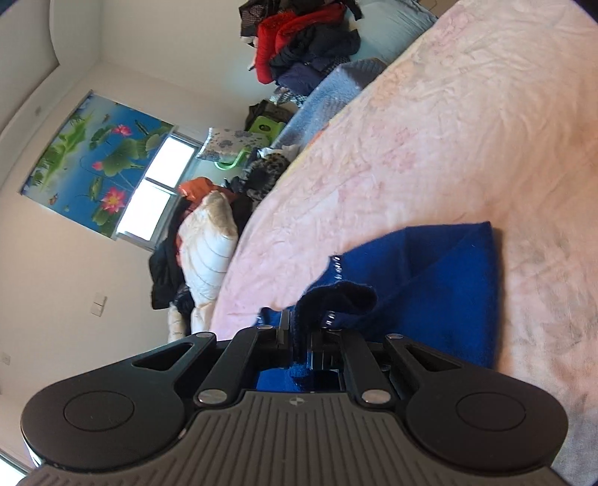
Quick one: the surface at (x=481, y=209) nearer the lens than the surface at (x=90, y=150)?
Yes.
Quick one: the surface at (x=449, y=215) nearer the lens than the surface at (x=192, y=202)?
Yes.
Quick one: the surface at (x=117, y=153) nearer the lens than the surface at (x=166, y=83)?
Yes.
what depth is the surface at (x=115, y=61) at
2.0 metres.
What distance is there between the surface at (x=166, y=83) and the surface at (x=117, y=153)?
1.0 metres.
How much distance lies between the surface at (x=192, y=202) and the surface at (x=449, y=215), point to point?
1.0 metres.
